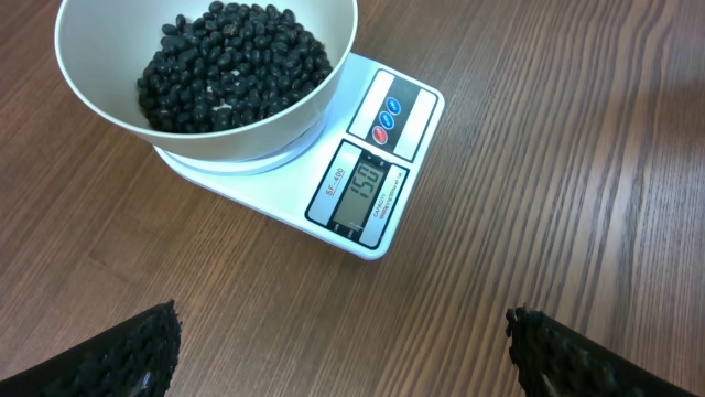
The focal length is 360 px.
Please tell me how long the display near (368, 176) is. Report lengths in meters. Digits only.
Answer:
0.051
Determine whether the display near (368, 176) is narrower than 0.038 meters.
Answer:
Yes
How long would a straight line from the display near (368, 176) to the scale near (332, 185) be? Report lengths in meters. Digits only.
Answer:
0.028
